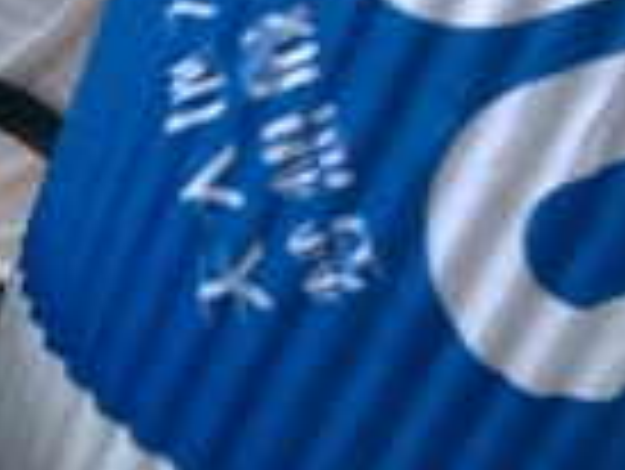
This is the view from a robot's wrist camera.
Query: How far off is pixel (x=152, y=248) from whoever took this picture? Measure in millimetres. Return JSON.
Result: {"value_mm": 65}
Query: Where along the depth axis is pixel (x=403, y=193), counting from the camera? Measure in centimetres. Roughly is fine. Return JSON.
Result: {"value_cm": 5}
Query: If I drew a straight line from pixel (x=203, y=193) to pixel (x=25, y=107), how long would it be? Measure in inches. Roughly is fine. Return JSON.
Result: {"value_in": 3}
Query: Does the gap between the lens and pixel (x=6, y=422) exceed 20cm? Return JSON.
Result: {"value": false}
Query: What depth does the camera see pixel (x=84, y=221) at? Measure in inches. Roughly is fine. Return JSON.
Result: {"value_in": 3}
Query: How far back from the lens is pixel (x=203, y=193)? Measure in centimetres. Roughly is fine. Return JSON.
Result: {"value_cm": 6}
